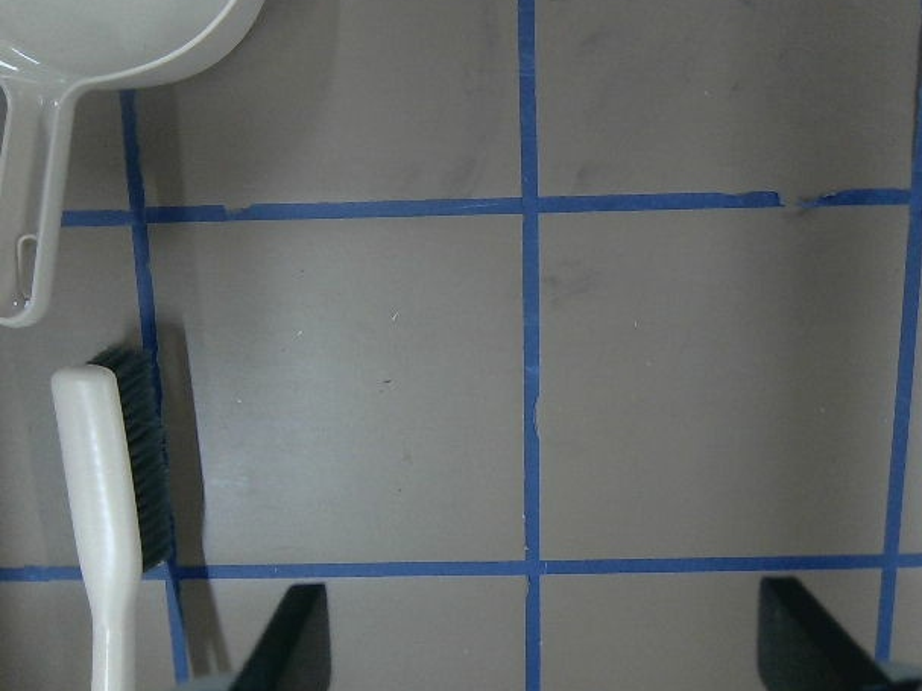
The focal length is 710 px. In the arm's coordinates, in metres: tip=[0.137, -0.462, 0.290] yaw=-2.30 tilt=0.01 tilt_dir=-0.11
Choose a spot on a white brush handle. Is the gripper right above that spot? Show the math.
White brush handle: pixel (85, 391)
Going straight down, the gripper lands at: (515, 391)
Offset right in the picture ≈ -0.243 m
Offset up in the picture ≈ 0.015 m
Picture right, in the arm's axes = (cos(yaw), sin(yaw)) = (cos(-2.30), sin(-2.30)) = (-0.666, -0.746)
Picture up, in the arm's axes = (-sin(yaw), cos(yaw)) = (0.746, -0.666)
Move = offset right · picture right + offset up · picture up = -0.243 · (-0.666, -0.746) + 0.015 · (0.746, -0.666) = (0.173, 0.171) m
Goal = tip + move = (0.137, -0.462) + (0.173, 0.171) = (0.310, -0.291) m
Distance to move = √(0.173² + 0.171²) = 0.243 m
Lined up (within 0.02 m)? 0.243 ≥ 0.02, so no
